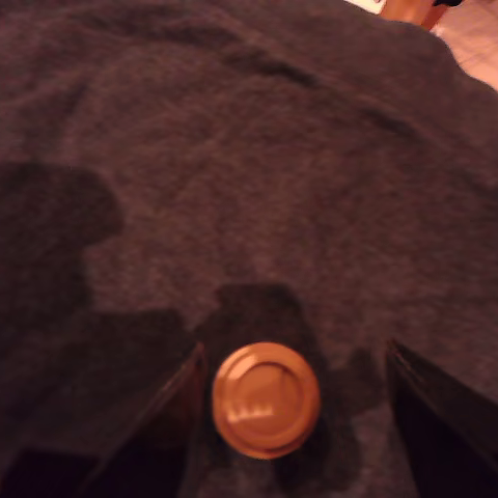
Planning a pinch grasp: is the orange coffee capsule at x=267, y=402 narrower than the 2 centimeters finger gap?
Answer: no
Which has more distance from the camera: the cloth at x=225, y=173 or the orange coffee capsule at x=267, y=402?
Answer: cloth
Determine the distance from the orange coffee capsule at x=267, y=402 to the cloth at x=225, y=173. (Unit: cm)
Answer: 10
